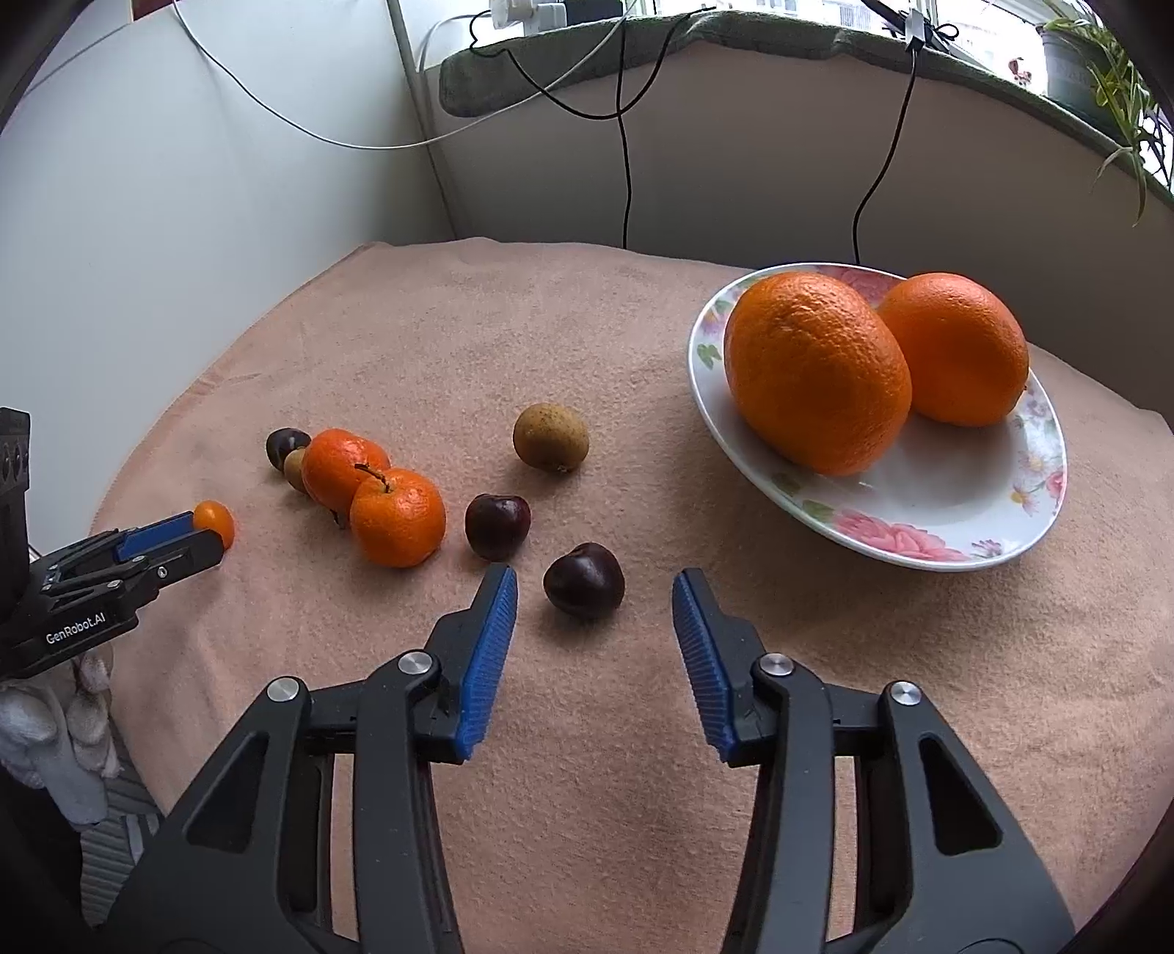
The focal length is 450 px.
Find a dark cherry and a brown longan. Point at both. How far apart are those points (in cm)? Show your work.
Dark cherry: at (584, 580), depth ≈ 13.0 cm
Brown longan: at (551, 437), depth ≈ 16.8 cm
Offset in the image plane ≈ 4.6 cm
Depth offset = 16.8 - 13.0 = 3.8 cm
Distance = √(offset in the image plane² + depth offset²) = √(4.6² + 3.8²) = 6.0 cm
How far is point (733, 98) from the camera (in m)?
0.278
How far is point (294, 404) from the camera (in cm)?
24.7
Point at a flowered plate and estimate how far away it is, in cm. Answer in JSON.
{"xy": [947, 514], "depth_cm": 12.6}
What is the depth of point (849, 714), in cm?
6.4
